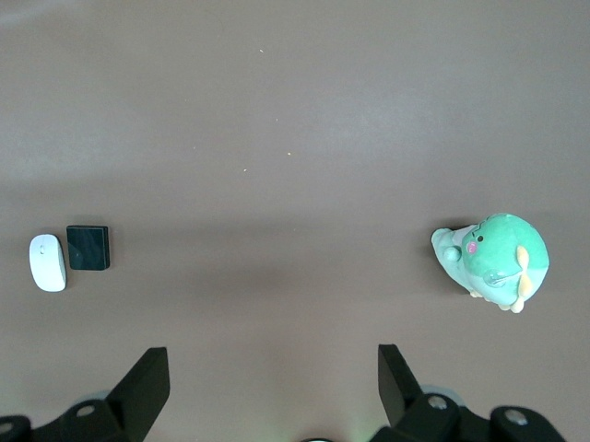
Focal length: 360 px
What's the biggest dimension of the white mouse at [46, 255]?
(A) 7.5 cm
(B) 5.1 cm
(C) 10.9 cm
(D) 16.0 cm
Answer: C
Does the width of the white mouse at [46, 255] exceed 9 cm?
(A) Yes
(B) No
Answer: B
Depth reading at the white mouse at [46, 255]?
(A) 33.9 cm
(B) 66.5 cm
Answer: B
